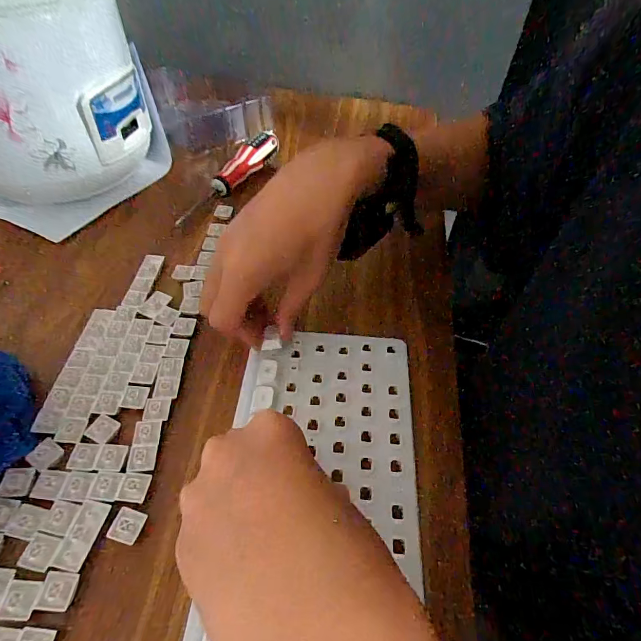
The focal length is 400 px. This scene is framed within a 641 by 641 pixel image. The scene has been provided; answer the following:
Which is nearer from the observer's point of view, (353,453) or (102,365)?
(353,453)

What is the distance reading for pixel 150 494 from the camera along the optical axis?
25.5cm

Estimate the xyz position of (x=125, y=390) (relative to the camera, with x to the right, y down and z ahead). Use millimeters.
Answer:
(-145, 52, 296)

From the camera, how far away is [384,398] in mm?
299

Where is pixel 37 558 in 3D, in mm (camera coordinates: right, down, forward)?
(-161, 136, 227)

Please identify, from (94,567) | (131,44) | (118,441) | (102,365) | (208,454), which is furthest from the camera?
(131,44)

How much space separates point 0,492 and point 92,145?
1.069 feet

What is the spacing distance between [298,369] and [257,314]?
5.4 centimetres

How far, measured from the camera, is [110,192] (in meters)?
0.445

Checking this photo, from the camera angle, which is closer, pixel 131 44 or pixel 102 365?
pixel 102 365

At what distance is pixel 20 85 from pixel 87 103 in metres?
0.051

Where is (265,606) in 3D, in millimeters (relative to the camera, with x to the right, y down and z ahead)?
(-19, 97, 135)

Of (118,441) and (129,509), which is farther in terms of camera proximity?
(118,441)

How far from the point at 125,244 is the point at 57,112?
0.130 m

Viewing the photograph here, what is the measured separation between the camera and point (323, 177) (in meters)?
0.285

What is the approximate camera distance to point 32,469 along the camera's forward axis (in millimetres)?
257

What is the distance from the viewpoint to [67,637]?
0.211m

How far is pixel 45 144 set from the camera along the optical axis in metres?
0.377

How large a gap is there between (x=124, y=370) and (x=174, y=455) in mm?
83

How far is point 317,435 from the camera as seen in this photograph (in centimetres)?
27.9

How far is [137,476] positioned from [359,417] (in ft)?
0.502

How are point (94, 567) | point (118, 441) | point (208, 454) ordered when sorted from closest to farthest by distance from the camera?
point (208, 454) → point (94, 567) → point (118, 441)

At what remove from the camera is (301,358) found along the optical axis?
321 mm
